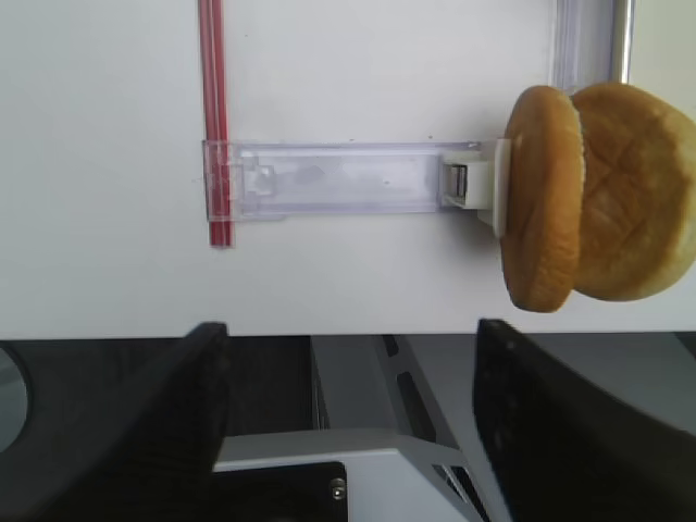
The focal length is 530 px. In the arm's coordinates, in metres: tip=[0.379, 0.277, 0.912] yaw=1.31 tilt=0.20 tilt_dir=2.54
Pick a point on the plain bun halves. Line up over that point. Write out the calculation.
Plain bun halves: pixel (594, 211)
Going straight down, the gripper lands at: (328, 235)
Offset right in the picture ≈ 0.109 m
Offset up in the picture ≈ 0.019 m
Picture right, in the arm's axes = (cos(yaw), sin(yaw)) = (cos(1.31), sin(1.31)) = (0.258, 0.966)
Picture up, in the arm's axes = (-sin(yaw), cos(yaw)) = (-0.966, 0.258)
Move = offset right × picture right + offset up × picture up = 0.109 × (0.258, 0.966) + 0.019 × (-0.966, 0.258) = (0.010, 0.110) m
Goal = tip + move = (0.379, 0.277) + (0.010, 0.110) = (0.389, 0.387) m
Distance to move = √(0.010² + 0.110²) = 0.110 m
Lined up before moving (within 0.02 m)? 0.110 ≥ 0.02, so no
